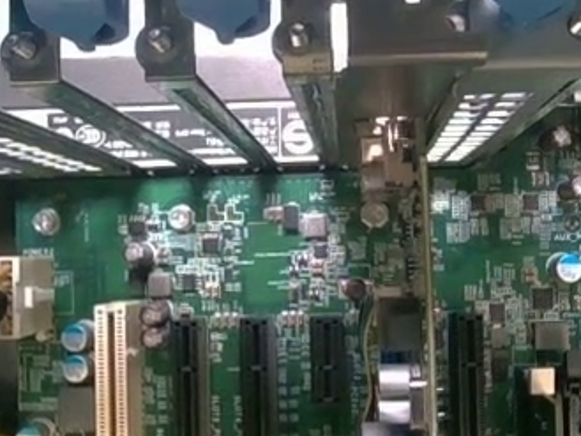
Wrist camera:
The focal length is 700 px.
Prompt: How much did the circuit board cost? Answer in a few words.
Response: Can't tell from the photo

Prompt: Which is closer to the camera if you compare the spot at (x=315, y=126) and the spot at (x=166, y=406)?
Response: It looks like the spot at (x=315, y=126) is nearer.

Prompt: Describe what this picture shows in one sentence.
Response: The inside of a computer case, with a green circuit board carrying expansion slots and small components, and metal slot brackets along the top.

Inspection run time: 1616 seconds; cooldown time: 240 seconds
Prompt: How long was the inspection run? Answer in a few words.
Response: 1616 seconds

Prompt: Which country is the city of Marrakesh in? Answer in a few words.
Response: Morocco

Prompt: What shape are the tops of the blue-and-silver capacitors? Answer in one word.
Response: Round

